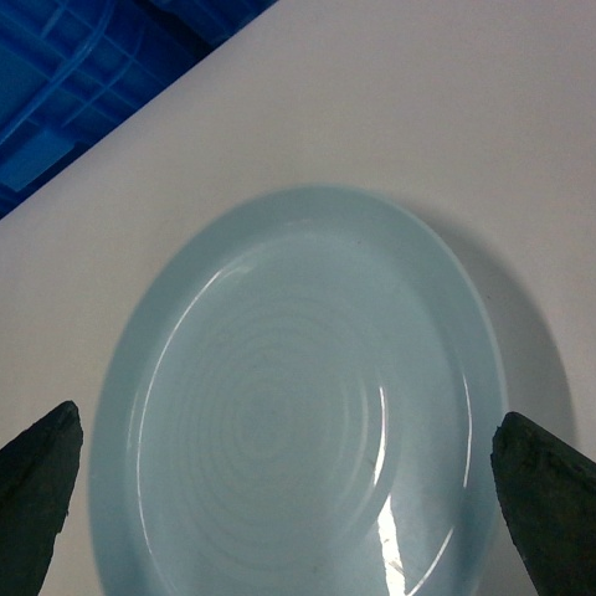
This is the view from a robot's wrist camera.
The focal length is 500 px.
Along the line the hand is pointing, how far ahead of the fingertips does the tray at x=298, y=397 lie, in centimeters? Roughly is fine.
7 cm in the pointing direction.

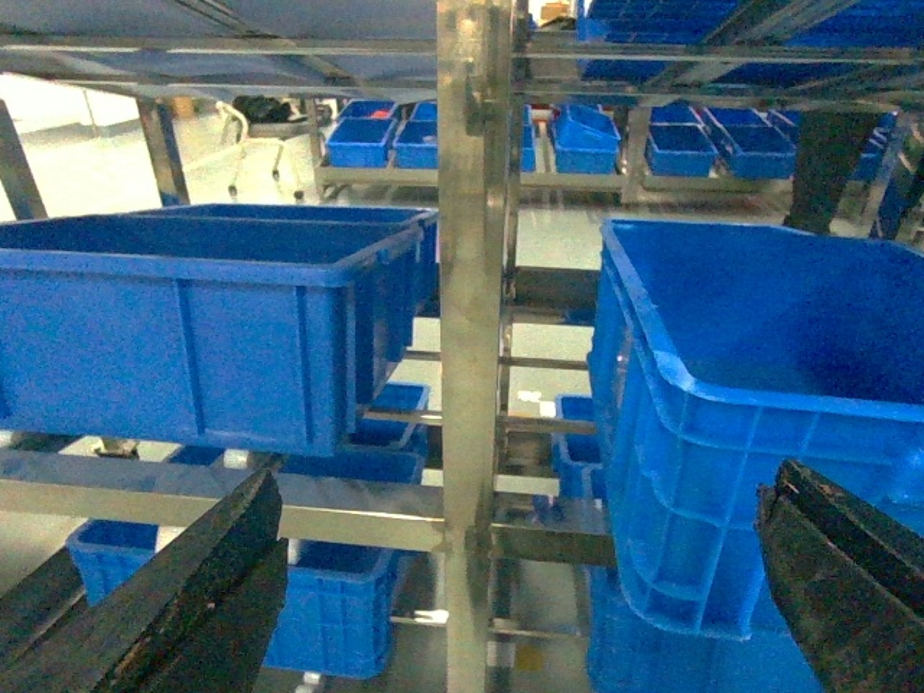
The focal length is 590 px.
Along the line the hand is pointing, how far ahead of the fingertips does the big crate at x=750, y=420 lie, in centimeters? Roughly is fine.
15 cm in the pointing direction.

